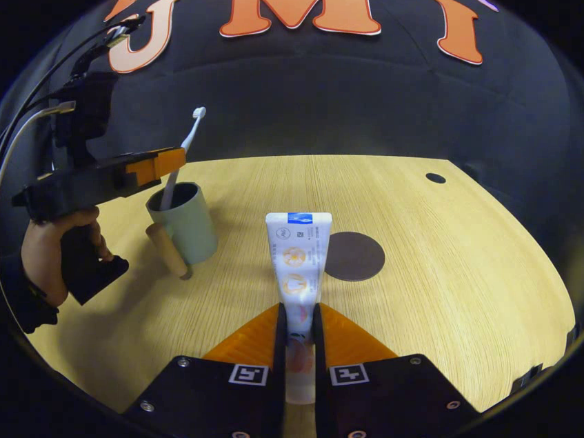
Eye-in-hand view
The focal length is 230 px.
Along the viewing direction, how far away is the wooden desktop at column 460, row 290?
Roughly 19.1 cm.
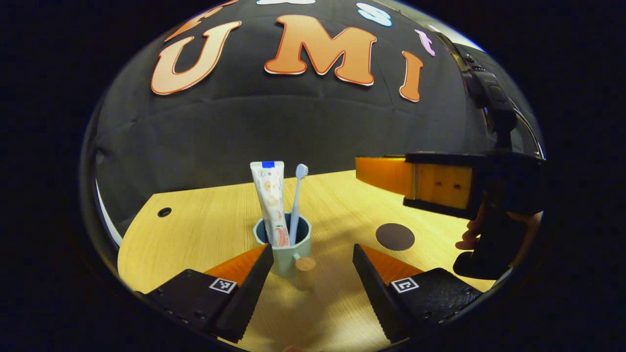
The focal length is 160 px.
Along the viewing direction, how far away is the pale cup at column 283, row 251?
Roughly 17.3 cm.
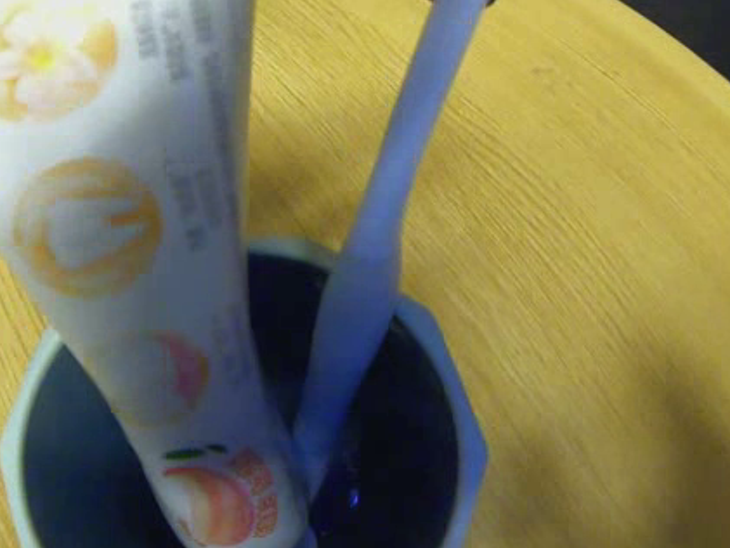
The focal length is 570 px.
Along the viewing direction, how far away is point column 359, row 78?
Roughly 27.4 cm.
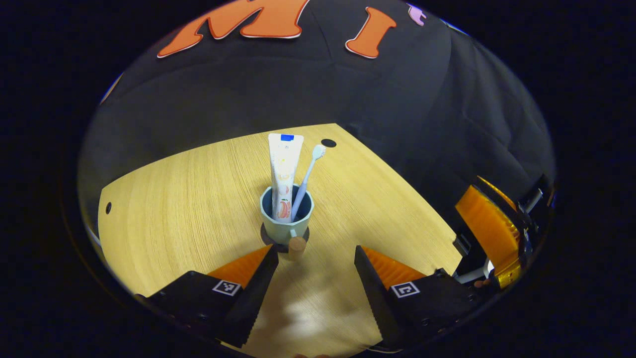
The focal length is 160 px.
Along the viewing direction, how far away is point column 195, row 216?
Roughly 25.6 cm.
